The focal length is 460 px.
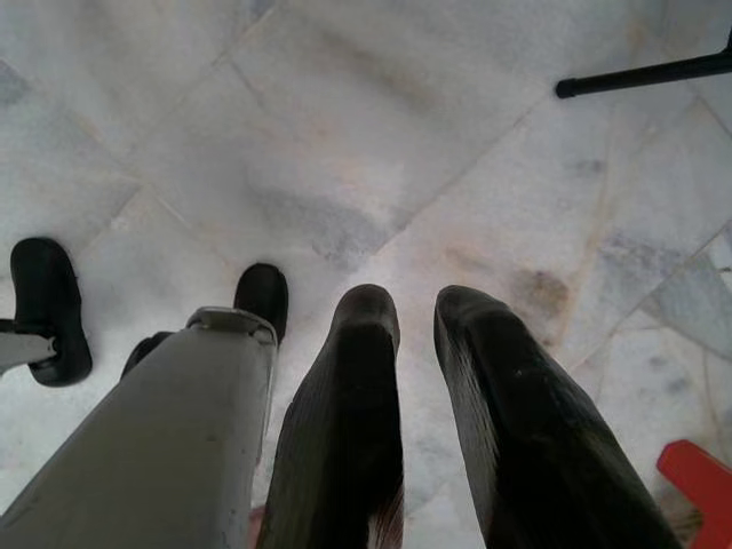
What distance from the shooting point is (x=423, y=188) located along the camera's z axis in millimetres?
651

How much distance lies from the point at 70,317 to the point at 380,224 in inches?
17.04

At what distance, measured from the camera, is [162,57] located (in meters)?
0.607

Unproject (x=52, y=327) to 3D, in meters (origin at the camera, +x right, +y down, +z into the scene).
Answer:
(-0.406, 0.075, 0.592)

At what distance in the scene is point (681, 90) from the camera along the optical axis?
0.668 m

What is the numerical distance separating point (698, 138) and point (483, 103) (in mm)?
329

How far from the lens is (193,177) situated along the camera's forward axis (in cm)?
62.4

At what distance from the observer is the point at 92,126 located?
608 millimetres

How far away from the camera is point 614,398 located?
2.364ft

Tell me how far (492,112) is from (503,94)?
0.030 meters

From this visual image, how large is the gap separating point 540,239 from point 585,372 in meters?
0.220

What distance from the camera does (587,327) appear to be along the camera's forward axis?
701 millimetres

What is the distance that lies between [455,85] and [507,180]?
0.150 meters

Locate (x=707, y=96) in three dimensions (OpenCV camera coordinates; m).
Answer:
(0.492, -0.250, 0.673)

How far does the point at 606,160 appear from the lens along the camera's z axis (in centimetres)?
67.1

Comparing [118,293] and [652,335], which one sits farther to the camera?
[652,335]

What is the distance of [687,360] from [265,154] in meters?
0.712

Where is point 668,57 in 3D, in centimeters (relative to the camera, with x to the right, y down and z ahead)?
(42.9, -30.2, 66.2)

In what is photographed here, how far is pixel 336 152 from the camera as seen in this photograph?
63.6 cm

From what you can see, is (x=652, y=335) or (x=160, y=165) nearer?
(x=160, y=165)
